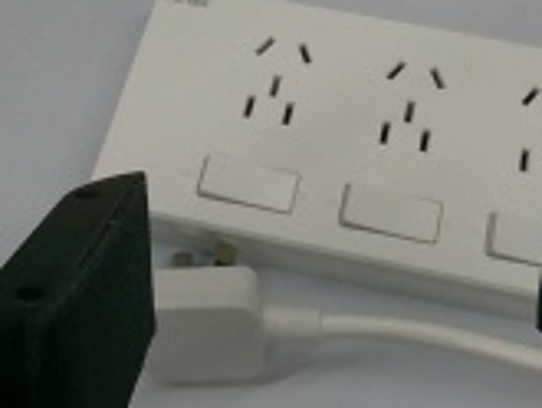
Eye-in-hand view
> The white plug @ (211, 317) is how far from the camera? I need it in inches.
It's about 7.7in away.
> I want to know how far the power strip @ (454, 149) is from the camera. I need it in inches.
Around 8.7in.
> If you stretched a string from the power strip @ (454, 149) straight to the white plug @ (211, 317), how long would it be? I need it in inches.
It's about 3.6in.
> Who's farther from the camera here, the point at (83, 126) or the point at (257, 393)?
The point at (83, 126) is further.
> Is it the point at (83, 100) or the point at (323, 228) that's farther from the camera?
The point at (83, 100) is further away.
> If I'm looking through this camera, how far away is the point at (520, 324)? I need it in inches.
That's 8.8in.
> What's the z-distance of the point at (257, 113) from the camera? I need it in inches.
Roughly 9.0in from the viewpoint.
